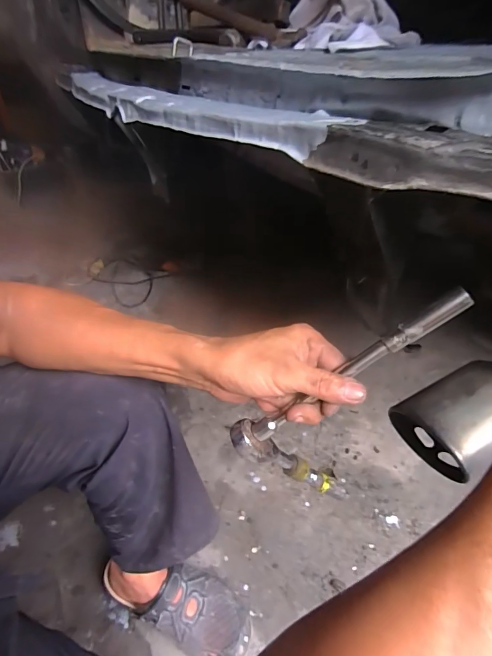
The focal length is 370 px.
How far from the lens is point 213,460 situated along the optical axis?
841 mm

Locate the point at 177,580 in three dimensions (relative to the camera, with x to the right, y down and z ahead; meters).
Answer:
(-0.111, 0.404, 0.583)

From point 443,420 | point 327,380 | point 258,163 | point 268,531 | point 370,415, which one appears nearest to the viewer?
point 327,380

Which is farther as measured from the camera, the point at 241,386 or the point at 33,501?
the point at 33,501

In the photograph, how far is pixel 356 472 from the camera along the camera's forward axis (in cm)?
81.4

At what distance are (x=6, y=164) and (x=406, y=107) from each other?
229.7 cm

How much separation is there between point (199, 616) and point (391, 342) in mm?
558

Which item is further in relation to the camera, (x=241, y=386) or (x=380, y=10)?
(x=380, y=10)

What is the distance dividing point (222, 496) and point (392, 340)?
0.614 meters

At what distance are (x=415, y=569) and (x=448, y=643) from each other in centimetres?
2.8

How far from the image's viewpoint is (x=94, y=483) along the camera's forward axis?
0.410m

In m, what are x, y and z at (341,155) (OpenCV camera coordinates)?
(0.067, -0.122, 0.269)

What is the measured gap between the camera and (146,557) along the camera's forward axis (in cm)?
54.3

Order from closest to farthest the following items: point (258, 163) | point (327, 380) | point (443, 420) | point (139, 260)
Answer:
point (327, 380) < point (443, 420) < point (258, 163) < point (139, 260)

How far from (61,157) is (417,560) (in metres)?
2.511

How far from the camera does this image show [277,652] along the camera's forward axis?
0.653ft

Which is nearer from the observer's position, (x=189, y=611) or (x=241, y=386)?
(x=241, y=386)

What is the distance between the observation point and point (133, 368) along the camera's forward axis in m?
0.340

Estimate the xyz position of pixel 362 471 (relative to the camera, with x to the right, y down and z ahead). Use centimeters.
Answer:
(25.0, 31.1, 81.5)

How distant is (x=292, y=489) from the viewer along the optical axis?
0.780m

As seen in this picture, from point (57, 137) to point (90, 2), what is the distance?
155.4cm

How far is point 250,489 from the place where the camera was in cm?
78.6

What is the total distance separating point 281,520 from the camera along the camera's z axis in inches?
28.98
